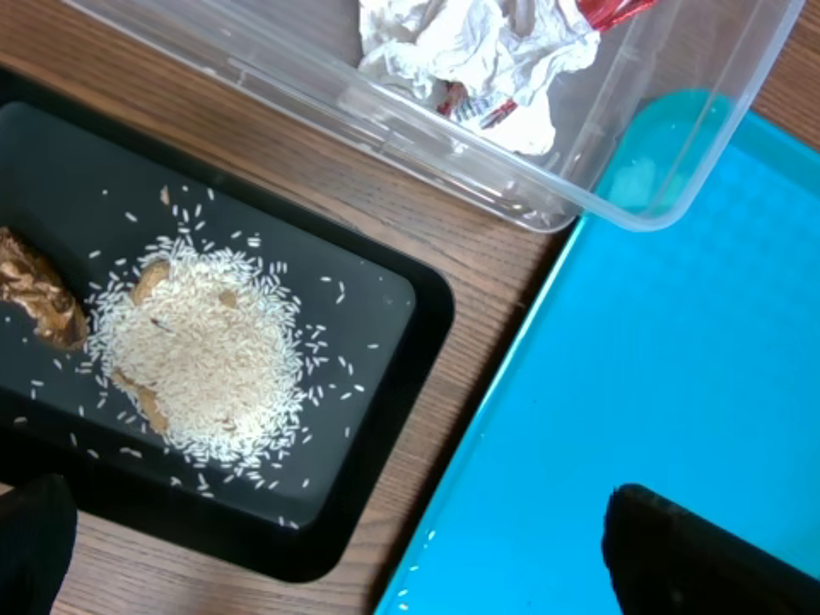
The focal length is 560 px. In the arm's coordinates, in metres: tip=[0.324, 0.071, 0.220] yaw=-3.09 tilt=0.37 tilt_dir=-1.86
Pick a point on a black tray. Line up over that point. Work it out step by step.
Black tray: pixel (19, 161)
Going straight down, the gripper lands at: (290, 324)
Offset right in the image ≈ -0.141 m
Offset up in the image ≈ 0.087 m
Image right, in the arm's axes = (cos(yaw), sin(yaw)) = (cos(-3.09), sin(-3.09)) = (-0.999, -0.052)
Image up, in the arm's axes = (-sin(yaw), cos(yaw)) = (0.052, -0.999)
Move = offset right × image right + offset up × image up = -0.141 × (-0.999, -0.052) + 0.087 × (0.052, -0.999) = (0.145, -0.080) m
Goal = tip + move = (0.324, 0.071) + (0.145, -0.080) = (0.469, -0.009) m
Length of the move = √(0.145² + (-0.080)²) = 0.166 m
Lined up to begin with (within 0.02 m)? 0.166 ≥ 0.02, so no
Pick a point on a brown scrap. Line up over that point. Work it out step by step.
Brown scrap: pixel (19, 279)
Going straight down, the gripper lands at: (290, 324)
Offset right in the image ≈ -0.135 m
Offset up in the image ≈ 0.028 m
Image right, in the arm's axes = (cos(yaw), sin(yaw)) = (cos(-3.09), sin(-3.09)) = (-0.999, -0.052)
Image up, in the arm's axes = (-sin(yaw), cos(yaw)) = (0.052, -0.999)
Move = offset right × image right + offset up × image up = -0.135 × (-0.999, -0.052) + 0.028 × (0.052, -0.999) = (0.136, -0.021) m
Goal = tip + move = (0.324, 0.071) + (0.136, -0.021) = (0.460, 0.050) m
Length of the move = √(0.136² + (-0.021)²) = 0.138 m
Lined up to begin with (within 0.02 m)? 0.138 ≥ 0.02, so no
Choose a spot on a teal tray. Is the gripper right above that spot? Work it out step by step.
Teal tray: pixel (691, 378)
Going straight down, the gripper lands at: (290, 324)
Offset right in the image ≈ 0.253 m
Offset up in the image ≈ -0.037 m
Image right, in the arm's axes = (cos(yaw), sin(yaw)) = (cos(-3.09), sin(-3.09)) = (-0.999, -0.052)
Image up, in the arm's axes = (-sin(yaw), cos(yaw)) = (0.052, -0.999)
Move = offset right × image right + offset up × image up = 0.253 × (-0.999, -0.052) + (-0.037) × (0.052, -0.999) = (-0.255, 0.024) m
Goal = tip + move = (0.324, 0.071) + (-0.255, 0.024) = (0.069, 0.095) m
Length of the move = √((-0.255)² + 0.024²) = 0.256 m
Lined up (within 0.02 m)? 0.256 ≥ 0.02, so no
